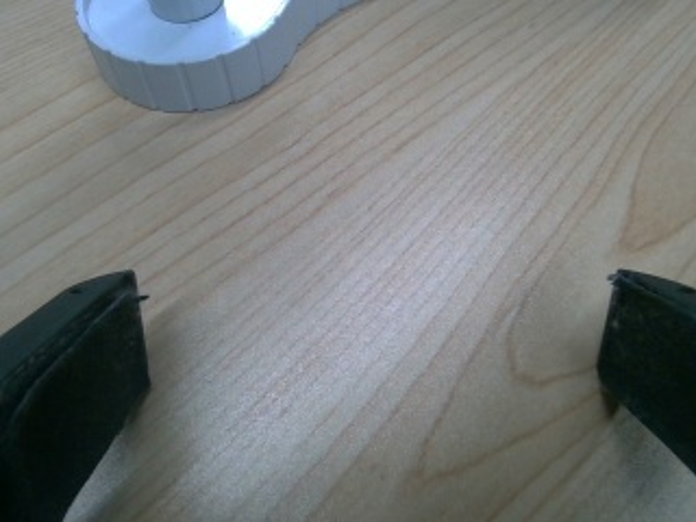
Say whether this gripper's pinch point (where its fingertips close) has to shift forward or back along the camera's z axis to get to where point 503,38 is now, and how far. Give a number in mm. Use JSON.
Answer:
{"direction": "forward", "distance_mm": 28}

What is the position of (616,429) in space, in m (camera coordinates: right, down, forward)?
(0.052, 0.033, 0.094)

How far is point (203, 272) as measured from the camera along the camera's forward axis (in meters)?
0.10

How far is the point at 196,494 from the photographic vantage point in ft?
0.28

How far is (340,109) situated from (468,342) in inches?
2.73

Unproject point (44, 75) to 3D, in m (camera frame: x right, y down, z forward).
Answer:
(-0.086, -0.053, 0.129)

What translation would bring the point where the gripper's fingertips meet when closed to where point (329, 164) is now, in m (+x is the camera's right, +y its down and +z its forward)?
(-0.008, -0.032, 0.005)

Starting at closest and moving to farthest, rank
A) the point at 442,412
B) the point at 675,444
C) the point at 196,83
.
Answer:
the point at 675,444 → the point at 442,412 → the point at 196,83

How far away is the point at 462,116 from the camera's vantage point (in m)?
0.13

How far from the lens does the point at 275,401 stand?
93mm

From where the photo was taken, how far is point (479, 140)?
125 millimetres

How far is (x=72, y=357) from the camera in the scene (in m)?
0.06

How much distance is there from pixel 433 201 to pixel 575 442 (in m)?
0.06

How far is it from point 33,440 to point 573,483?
89 mm

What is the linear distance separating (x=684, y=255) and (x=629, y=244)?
12 millimetres

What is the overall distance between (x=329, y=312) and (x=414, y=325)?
0.060 feet

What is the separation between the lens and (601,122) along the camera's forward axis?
130mm

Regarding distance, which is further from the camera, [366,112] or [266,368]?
[366,112]

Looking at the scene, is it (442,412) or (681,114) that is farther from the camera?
(681,114)

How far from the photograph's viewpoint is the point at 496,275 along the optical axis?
4.24 inches

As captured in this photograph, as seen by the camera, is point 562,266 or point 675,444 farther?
point 562,266

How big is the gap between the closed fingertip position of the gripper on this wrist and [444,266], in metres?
0.02

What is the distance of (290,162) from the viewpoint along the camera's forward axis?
0.12 m

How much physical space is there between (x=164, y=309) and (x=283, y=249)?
0.03 meters

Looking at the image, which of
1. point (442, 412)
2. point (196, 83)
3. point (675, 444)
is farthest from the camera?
point (196, 83)

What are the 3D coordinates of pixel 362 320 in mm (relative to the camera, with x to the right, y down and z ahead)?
(3, 13, 102)

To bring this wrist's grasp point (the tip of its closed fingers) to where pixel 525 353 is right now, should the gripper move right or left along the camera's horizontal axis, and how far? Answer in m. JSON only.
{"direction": "right", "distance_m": 0.033}
